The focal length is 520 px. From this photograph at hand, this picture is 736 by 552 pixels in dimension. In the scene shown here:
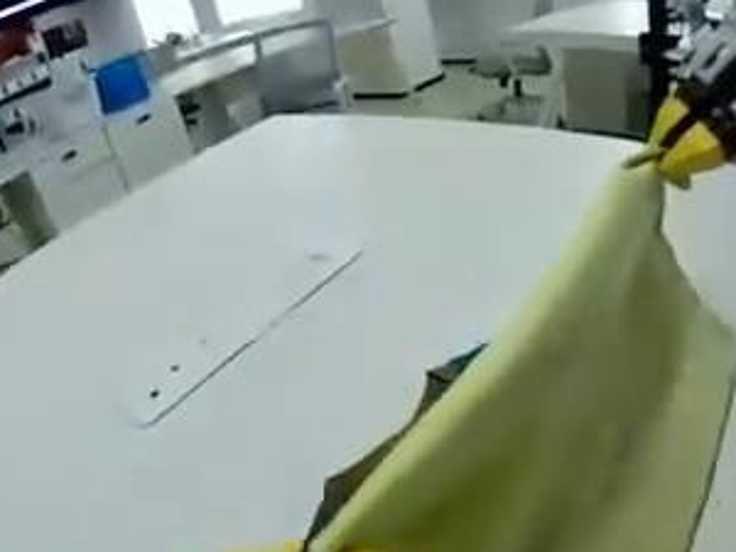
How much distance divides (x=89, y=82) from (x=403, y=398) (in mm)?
2389

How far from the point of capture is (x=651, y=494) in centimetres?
24.2

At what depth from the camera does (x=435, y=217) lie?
61.1cm

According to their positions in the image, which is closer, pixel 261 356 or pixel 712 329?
pixel 712 329

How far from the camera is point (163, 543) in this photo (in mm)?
291

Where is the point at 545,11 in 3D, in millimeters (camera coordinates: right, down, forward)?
(1171, -1712, 2894)

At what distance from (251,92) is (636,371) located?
314.9 centimetres

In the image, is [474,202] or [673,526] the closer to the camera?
[673,526]

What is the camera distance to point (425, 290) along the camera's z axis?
0.487 m

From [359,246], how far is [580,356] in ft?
1.263

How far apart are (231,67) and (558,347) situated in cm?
295.9

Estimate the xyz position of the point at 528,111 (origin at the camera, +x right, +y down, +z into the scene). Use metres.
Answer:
(1.057, -1.079, 3.161)

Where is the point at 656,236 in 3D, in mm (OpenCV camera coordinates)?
(178, -28, 285)

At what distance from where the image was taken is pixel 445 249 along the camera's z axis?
1.793ft

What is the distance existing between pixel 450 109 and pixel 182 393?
358.3 centimetres

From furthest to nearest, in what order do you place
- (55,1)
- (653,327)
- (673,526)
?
(55,1)
(653,327)
(673,526)

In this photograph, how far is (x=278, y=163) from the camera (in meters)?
0.892

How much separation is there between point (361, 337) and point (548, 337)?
0.263m

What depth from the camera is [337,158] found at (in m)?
0.855

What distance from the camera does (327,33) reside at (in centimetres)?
258.4

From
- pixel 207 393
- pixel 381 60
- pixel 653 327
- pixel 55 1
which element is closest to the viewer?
pixel 653 327

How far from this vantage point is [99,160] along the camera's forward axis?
6.865 ft

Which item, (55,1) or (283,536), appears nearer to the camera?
(283,536)
